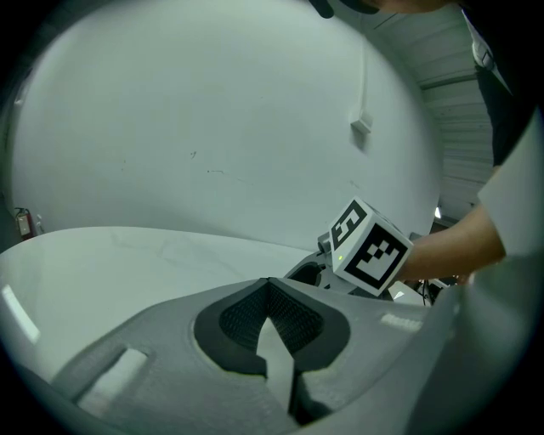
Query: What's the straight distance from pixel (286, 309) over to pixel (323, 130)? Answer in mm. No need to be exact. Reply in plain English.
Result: They're about 507 millimetres apart.
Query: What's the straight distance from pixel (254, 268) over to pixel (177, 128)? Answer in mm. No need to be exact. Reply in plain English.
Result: They're about 443 millimetres apart.
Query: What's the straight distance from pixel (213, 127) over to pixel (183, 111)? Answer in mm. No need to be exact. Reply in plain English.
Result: They're about 114 millimetres apart.
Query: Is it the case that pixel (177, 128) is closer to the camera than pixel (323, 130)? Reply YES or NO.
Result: YES
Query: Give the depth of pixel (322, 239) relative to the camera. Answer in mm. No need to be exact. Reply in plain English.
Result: 169 millimetres from the camera.
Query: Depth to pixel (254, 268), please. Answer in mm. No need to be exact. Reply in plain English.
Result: The camera is 289 millimetres from pixel (254, 268).
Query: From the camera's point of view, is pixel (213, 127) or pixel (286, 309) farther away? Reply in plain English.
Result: I think pixel (213, 127).
